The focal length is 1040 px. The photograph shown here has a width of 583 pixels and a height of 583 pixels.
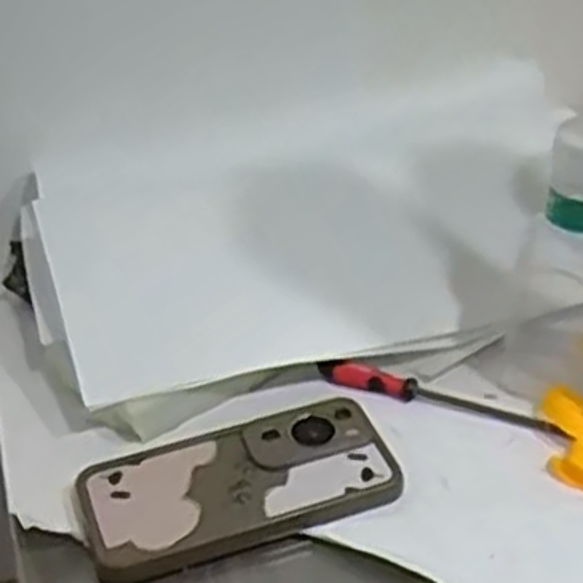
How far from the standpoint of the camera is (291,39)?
63.6 centimetres

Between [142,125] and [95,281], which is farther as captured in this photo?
[95,281]

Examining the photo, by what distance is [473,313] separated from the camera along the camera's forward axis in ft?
2.049

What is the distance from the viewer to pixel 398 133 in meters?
0.755

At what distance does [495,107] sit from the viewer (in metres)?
0.768

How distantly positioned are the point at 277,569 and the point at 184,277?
0.272 m

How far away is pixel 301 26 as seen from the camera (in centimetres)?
63.1

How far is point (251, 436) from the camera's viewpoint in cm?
57.2

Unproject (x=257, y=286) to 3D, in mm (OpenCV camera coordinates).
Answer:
(-24, -3, 755)

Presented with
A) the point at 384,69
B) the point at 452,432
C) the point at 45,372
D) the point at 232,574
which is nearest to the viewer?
the point at 232,574

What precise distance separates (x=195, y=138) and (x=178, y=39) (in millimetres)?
92

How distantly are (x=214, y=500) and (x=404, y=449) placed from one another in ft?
0.355

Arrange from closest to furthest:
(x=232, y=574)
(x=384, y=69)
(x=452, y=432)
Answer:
(x=232, y=574)
(x=452, y=432)
(x=384, y=69)

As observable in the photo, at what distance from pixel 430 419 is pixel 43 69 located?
10.88 inches

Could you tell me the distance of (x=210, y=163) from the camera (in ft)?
2.215

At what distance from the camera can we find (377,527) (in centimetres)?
52.2

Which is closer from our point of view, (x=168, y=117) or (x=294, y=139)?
(x=168, y=117)

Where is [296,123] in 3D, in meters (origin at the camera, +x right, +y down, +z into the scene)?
(0.004, -0.109, 0.699)

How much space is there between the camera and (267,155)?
0.699 m

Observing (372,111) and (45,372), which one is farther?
(372,111)

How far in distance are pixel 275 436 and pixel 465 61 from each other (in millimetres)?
332

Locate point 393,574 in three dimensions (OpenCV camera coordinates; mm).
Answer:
(51, 140, 505)

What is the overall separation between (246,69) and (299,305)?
20.6cm
